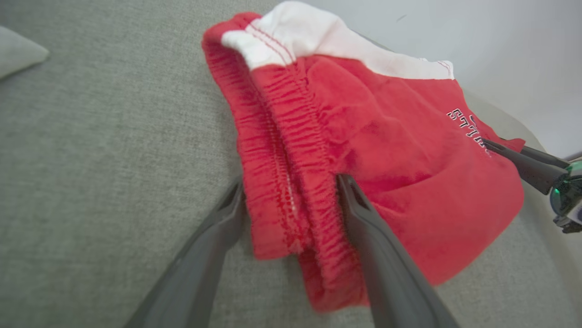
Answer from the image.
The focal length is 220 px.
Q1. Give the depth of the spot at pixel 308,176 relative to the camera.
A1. approx. 8.0 cm

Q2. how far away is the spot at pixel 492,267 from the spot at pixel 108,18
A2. approx. 26.7 cm

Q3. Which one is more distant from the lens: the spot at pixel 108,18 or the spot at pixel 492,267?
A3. the spot at pixel 492,267

